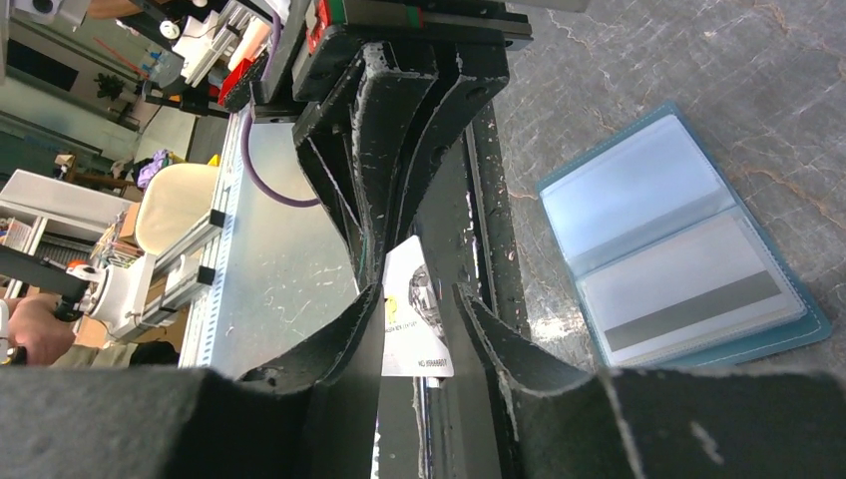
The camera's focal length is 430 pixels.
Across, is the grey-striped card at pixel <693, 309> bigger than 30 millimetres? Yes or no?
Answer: yes
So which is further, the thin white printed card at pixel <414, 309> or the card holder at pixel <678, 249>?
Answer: the card holder
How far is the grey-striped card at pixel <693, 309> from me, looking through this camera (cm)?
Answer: about 22.5 centimetres
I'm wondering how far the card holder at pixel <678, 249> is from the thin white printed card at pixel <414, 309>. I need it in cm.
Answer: about 16.1 centimetres
